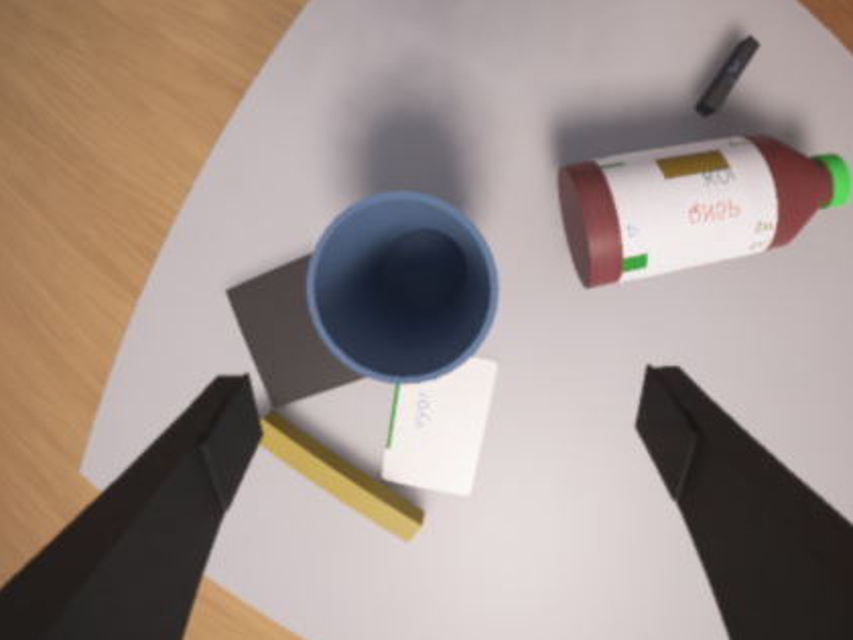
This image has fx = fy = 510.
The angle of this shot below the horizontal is 78 degrees.
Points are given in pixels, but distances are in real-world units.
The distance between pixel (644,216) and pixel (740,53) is 12.9 cm.
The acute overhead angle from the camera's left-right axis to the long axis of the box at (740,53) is 54 degrees.
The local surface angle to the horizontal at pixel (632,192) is 22 degrees.
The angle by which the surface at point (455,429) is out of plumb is 90 degrees.
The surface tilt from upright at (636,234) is 76 degrees.
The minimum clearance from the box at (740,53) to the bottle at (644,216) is 1.8 cm.
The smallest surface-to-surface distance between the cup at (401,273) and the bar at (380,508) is 9.3 cm.
